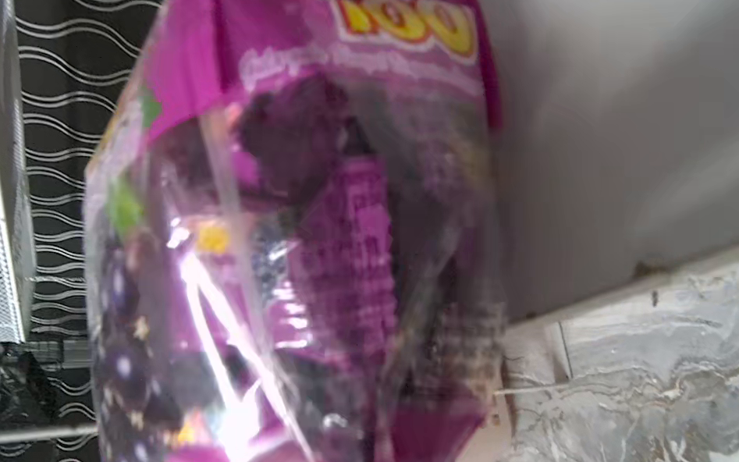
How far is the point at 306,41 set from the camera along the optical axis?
0.277ft

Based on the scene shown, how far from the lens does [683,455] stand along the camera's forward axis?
24.0cm

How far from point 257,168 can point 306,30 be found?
2.4 centimetres

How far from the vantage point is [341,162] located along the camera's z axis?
0.268 ft

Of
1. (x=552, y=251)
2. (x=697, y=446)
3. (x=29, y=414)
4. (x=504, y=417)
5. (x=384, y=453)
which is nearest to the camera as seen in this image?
(x=384, y=453)

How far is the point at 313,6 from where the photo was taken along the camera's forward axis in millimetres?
86

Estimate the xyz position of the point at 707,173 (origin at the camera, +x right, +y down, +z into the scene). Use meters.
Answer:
(0.050, -0.008, 0.077)

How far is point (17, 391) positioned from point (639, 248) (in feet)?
2.971

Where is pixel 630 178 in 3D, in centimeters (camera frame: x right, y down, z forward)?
(4.4, -0.9, 8.8)

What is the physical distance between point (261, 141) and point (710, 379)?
23.5 centimetres

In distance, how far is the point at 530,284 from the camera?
109 mm

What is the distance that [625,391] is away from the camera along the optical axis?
26.7cm

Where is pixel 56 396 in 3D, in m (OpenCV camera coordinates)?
(-0.488, 0.240, 0.831)

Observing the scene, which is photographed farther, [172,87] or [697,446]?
[697,446]

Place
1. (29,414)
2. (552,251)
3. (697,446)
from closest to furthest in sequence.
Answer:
(552,251)
(697,446)
(29,414)

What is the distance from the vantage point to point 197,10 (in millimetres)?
85

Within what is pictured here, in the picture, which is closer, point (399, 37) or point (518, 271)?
point (399, 37)

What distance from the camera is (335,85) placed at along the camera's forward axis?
8.4 centimetres

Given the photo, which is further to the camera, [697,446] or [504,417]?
[504,417]

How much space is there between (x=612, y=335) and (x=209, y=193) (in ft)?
0.828

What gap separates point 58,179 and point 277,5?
0.582 meters

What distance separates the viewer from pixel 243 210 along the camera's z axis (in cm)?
8.0
